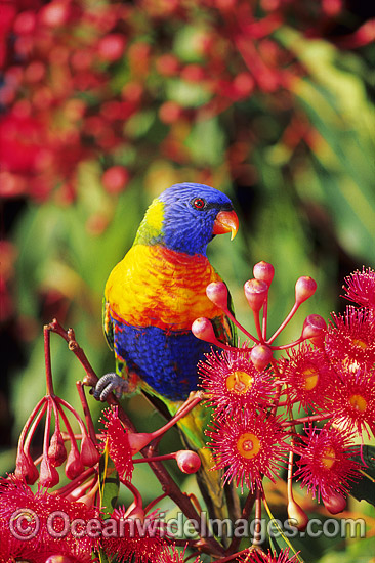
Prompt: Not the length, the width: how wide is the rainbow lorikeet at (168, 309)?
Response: 9 centimetres.

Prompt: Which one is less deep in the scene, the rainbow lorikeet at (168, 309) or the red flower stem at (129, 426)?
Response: The red flower stem.

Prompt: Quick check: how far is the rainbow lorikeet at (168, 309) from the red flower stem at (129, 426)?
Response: 12 centimetres.

